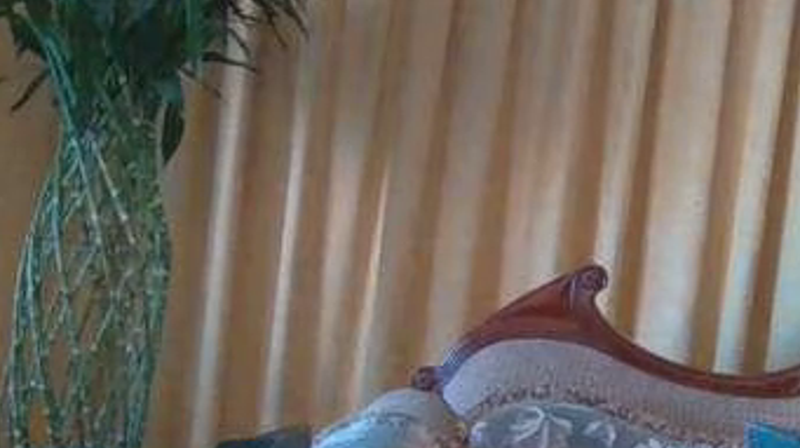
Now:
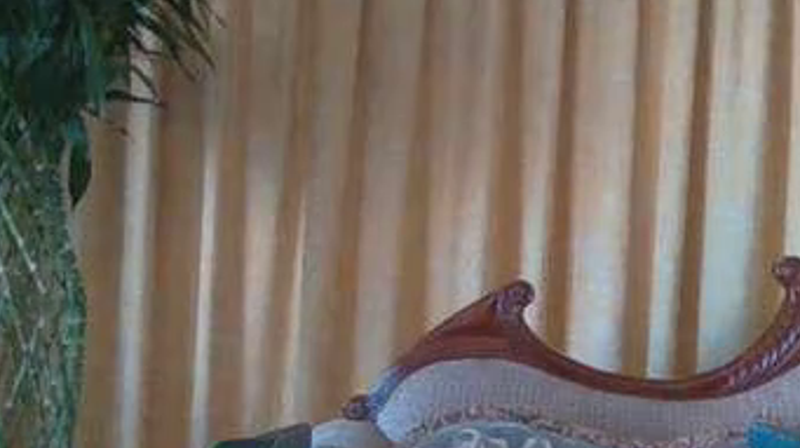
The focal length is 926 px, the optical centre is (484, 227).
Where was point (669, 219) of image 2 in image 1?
[750, 215]
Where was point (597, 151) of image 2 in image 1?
[680, 142]
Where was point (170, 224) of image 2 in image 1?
[254, 187]
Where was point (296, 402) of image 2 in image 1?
[367, 368]
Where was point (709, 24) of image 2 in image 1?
out of view
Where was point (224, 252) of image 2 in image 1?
[304, 218]
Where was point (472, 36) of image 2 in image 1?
[563, 19]
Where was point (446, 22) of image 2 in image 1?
[538, 3]
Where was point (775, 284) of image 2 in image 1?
out of view
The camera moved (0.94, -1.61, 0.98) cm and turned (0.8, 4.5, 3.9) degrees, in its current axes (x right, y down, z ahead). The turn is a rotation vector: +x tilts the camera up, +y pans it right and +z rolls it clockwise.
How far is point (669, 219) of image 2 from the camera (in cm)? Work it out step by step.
Match in image 1: (750, 215)
Lens distortion: small
With the camera's turn undone = (750, 215) rotated by (-0.8, -4.5, -3.9) degrees = (672, 213)
Shift in y = 213 − 219 = -6 px, too small to triangulate
Depth ≈ 238.8 cm
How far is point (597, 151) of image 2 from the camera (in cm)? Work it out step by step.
Match in image 1: (680, 142)
Lens distortion: small
With the camera's turn undone = (680, 142) rotated by (-0.8, -4.5, -3.9) degrees = (599, 146)
Shift in y = 146 − 151 = -5 px, too small to triangulate
Depth ≈ 240.0 cm
